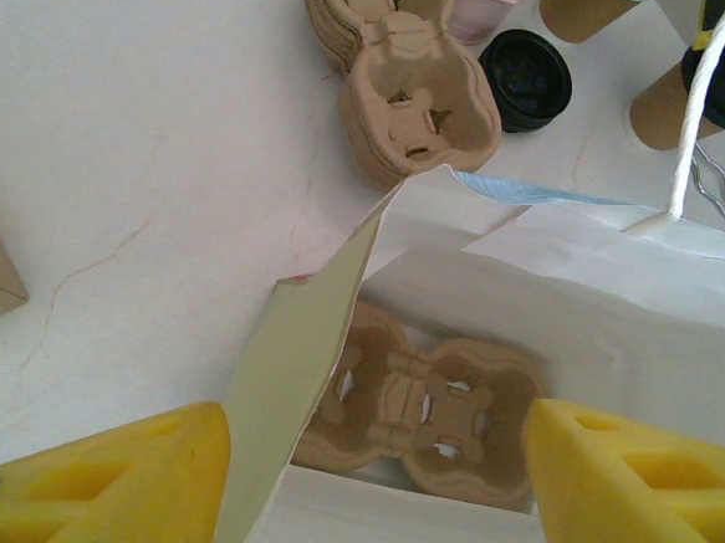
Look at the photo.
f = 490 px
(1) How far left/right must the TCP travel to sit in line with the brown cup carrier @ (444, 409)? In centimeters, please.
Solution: Estimate: 5.5 centimeters to the right.
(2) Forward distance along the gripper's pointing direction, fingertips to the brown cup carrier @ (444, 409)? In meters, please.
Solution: About 0.212 meters.
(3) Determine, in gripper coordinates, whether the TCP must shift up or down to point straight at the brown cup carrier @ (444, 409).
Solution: The gripper should go down.
